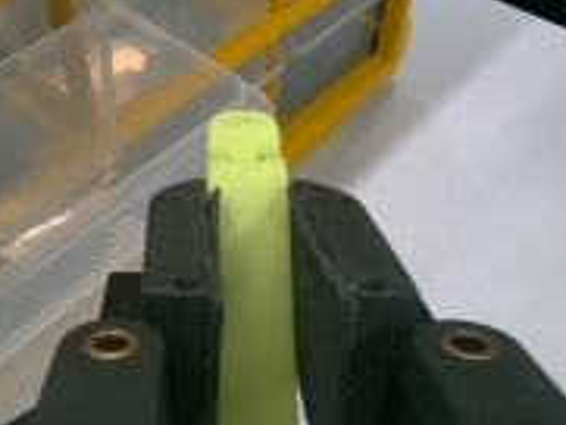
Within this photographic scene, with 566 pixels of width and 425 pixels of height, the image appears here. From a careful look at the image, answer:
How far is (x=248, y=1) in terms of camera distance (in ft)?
1.08

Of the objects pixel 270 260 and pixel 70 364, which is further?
pixel 270 260

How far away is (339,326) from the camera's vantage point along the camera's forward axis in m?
0.08

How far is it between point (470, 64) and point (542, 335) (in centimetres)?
22.6

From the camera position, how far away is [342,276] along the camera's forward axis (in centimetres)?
7.9

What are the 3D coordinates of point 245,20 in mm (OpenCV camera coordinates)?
(-19, -95, 336)

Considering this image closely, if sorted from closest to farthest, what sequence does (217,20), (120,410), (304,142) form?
(120,410) → (217,20) → (304,142)

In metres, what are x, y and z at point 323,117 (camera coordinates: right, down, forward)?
(0.024, -0.062, 0.447)

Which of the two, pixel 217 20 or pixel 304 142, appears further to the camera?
pixel 304 142

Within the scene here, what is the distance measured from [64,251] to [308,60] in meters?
0.29

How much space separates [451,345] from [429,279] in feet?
1.09

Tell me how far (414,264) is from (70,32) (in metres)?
0.26

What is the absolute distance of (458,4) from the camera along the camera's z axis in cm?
57.3

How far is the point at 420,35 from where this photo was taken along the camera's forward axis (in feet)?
1.79

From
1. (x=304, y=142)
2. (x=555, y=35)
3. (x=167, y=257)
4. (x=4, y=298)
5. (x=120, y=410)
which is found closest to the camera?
(x=120, y=410)

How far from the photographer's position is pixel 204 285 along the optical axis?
2.99 inches

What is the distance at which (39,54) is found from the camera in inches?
8.31

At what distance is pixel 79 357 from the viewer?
0.218ft

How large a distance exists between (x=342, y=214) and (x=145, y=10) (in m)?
0.21

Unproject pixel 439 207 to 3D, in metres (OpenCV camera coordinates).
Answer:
(0.093, -0.003, 0.435)

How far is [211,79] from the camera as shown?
203 millimetres

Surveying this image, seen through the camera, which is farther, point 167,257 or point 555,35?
point 555,35

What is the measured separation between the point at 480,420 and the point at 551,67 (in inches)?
20.19
